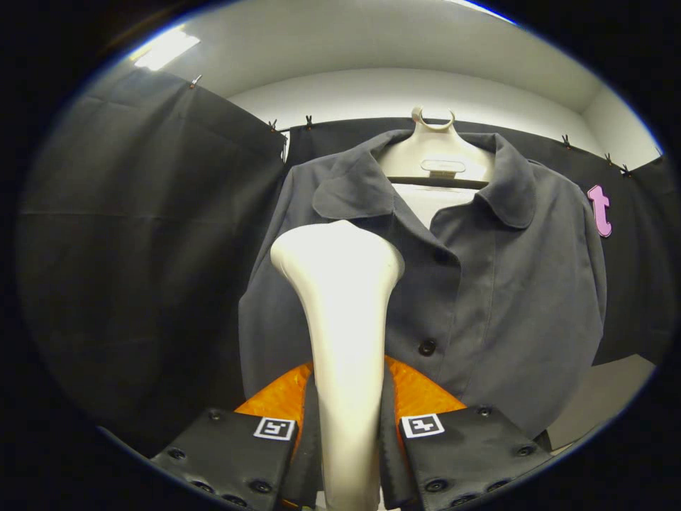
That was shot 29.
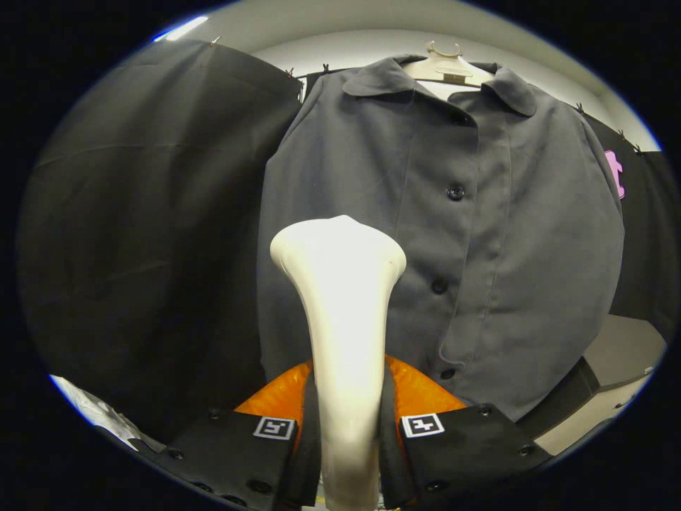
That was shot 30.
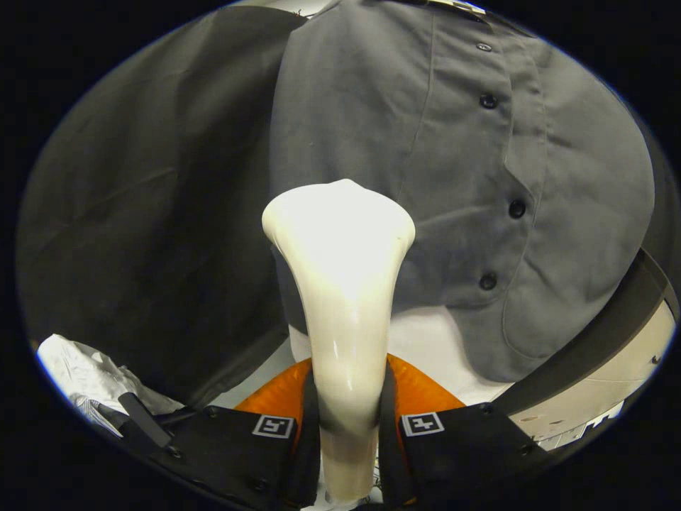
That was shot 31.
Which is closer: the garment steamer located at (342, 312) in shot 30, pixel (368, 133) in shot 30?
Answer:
the garment steamer located at (342, 312) in shot 30
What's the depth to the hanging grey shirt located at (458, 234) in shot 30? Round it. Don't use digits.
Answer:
eighteen centimetres
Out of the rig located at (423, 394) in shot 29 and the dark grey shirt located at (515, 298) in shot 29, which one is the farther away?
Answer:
the dark grey shirt
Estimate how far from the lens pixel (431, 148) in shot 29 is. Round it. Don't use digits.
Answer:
twenty-three centimetres
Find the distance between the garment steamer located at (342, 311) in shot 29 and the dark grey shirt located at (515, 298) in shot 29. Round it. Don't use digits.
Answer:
seventeen centimetres
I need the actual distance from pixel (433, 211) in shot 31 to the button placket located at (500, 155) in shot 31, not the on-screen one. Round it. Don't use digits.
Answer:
seven centimetres
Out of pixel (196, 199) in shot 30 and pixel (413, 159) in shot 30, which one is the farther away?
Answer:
pixel (196, 199) in shot 30
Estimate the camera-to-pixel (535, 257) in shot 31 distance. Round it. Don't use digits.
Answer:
fourteen centimetres
